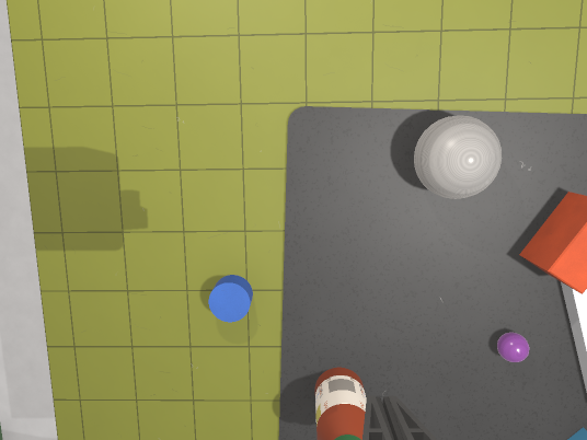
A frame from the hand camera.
Which is closer: the ball located at (458, 157), the cylinder located at (231, 298)? -> the ball
Which is closer: the point at (482, 149), the point at (154, 416)? -> the point at (482, 149)
Which is closer: the point at (476, 259), the block located at (578, 240)? -> the block located at (578, 240)
please estimate depth for the bottle located at (341, 419)
No need to be exact. -> 38 centimetres
